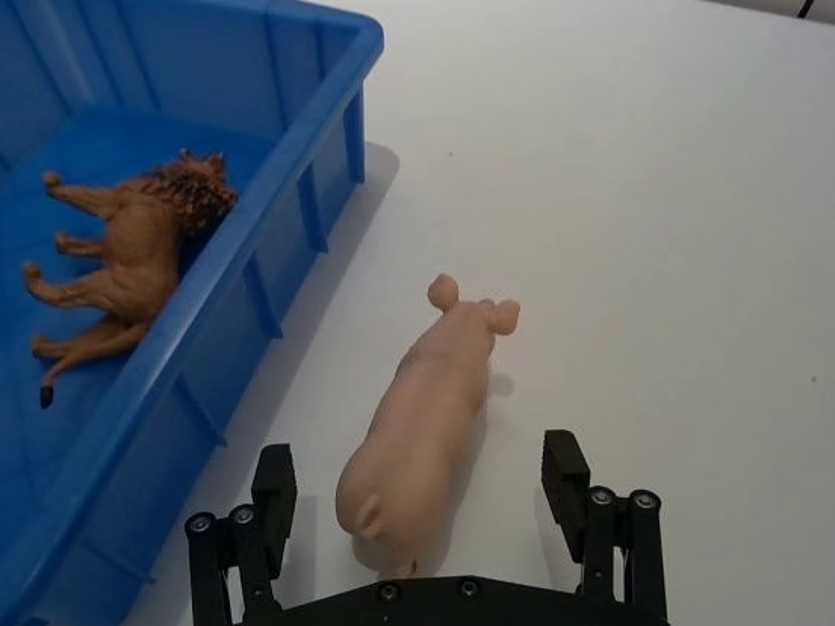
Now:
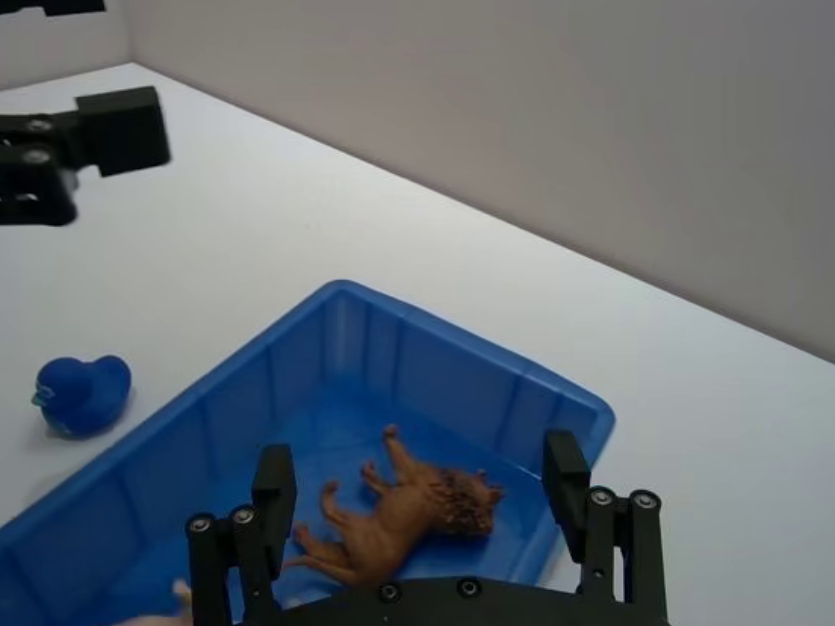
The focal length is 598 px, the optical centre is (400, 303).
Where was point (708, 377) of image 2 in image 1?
[531, 26]
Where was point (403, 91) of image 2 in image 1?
out of view
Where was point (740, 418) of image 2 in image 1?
[566, 57]
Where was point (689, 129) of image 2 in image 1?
out of view
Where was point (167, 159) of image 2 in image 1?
out of view
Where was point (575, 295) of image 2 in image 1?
out of view
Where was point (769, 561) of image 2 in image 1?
[595, 177]
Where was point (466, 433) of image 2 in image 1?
[247, 126]
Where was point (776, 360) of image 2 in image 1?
out of view
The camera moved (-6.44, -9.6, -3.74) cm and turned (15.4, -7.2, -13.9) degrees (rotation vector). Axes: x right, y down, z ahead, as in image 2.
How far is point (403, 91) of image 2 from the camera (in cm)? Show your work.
In image 1: out of view, so can't triangulate
Estimated depth ≈ 59.0 cm
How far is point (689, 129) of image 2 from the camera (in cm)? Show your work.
In image 1: out of view, so can't triangulate
Estimated depth ≈ 44.9 cm
